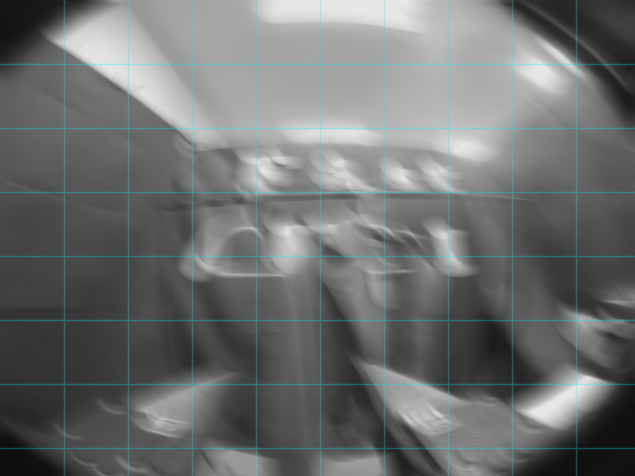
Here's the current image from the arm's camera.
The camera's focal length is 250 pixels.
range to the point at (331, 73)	188.6 centimeters
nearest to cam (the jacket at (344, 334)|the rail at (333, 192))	The jacket
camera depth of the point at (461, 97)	183.2 centimeters
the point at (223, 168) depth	131.6 centimeters
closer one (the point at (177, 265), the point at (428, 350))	The point at (428, 350)
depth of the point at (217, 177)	129.6 centimeters
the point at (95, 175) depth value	61.8 centimeters
